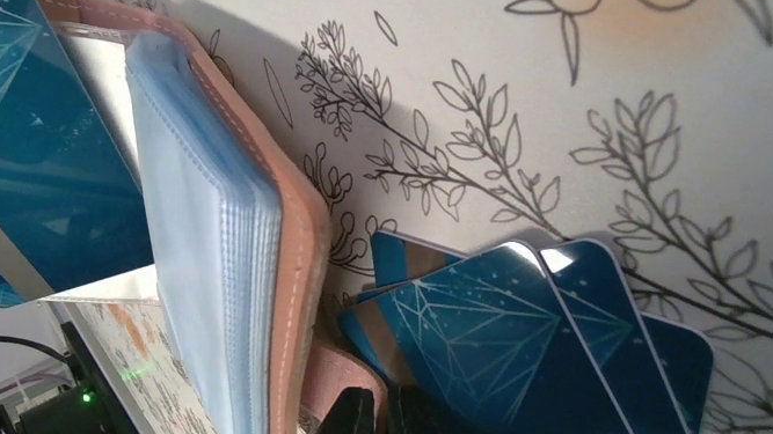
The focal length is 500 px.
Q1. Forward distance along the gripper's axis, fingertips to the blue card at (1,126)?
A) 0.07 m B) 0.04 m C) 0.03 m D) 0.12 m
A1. B

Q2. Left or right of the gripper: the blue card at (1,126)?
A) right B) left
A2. B

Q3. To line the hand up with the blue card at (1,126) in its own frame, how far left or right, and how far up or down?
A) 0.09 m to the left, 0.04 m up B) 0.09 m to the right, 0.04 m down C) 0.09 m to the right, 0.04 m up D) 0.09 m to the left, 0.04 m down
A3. A

